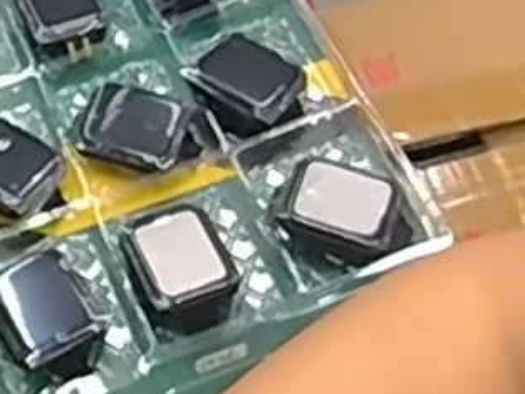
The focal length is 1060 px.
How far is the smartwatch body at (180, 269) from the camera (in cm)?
39.9
